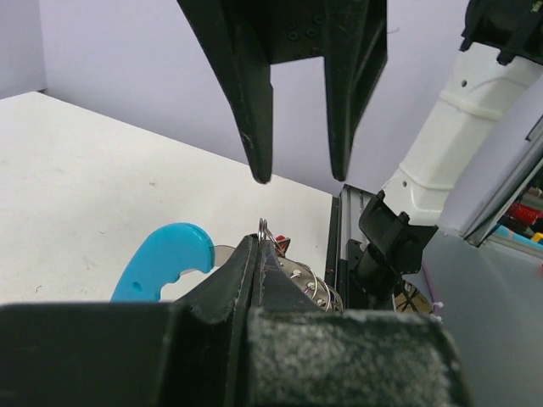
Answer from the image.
How far away does point (495,272) sit from the point where this was shot? Tell me briefly. Answer: 646 mm.
Give me the range from the camera to point (451,252). Tell me briefly. Answer: Close to 664 mm.
How much further from the camera does point (172,29) appear to be than point (232,279)? Tell me briefly. Answer: 565 mm behind.
depth from camera for point (326,48)
Tell me briefly. Answer: 135 mm, roughly.
For this image, determine the depth of point (425,143). Tell me briefly. Answer: That's 371 mm.
Find the distance between point (170,214) and the camera. Tell me briefly. Answer: It's about 520 mm away.
How distant is point (425,143) from point (232,279)? Tell me briefly. Answer: Just about 344 mm.
